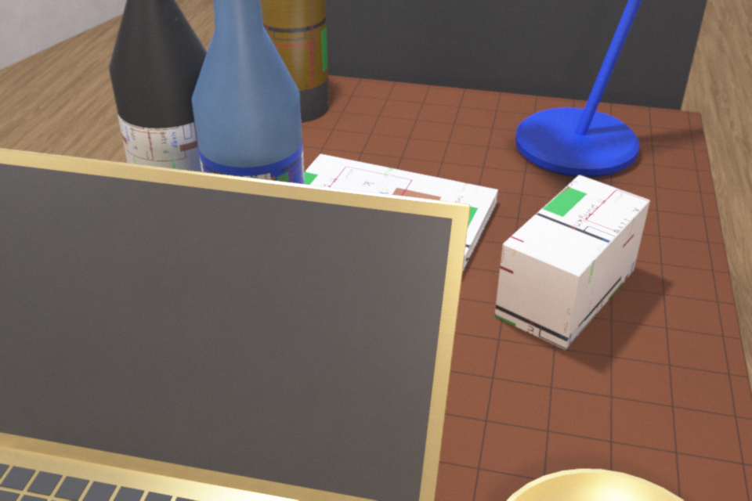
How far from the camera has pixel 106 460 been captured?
553 mm

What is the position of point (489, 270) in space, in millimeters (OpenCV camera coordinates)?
(99, 18, 741)

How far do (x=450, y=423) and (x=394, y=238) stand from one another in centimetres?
16.9

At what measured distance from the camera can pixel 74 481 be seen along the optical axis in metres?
0.542

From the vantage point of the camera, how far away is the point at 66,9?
3.140 metres

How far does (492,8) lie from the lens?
3.836ft

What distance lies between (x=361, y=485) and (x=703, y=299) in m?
0.356

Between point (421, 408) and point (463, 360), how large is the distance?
0.482ft

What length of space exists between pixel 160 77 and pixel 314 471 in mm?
302

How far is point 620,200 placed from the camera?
695mm

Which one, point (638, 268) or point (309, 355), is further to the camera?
point (638, 268)

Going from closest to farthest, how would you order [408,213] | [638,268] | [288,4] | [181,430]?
[408,213] < [181,430] < [638,268] < [288,4]

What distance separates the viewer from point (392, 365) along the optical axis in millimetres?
509

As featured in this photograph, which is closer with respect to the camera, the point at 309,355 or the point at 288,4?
the point at 309,355

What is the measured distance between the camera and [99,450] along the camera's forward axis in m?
0.553

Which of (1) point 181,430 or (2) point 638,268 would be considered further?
(2) point 638,268

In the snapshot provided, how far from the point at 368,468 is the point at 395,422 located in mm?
35

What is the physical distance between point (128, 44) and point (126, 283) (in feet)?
0.617

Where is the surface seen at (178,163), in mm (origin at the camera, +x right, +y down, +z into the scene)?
(-153, -67, 656)

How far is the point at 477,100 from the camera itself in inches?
39.54

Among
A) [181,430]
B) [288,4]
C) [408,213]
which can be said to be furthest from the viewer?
[288,4]

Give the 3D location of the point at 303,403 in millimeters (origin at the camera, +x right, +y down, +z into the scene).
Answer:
(-45, 95, 522)

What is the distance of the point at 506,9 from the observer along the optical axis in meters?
1.166
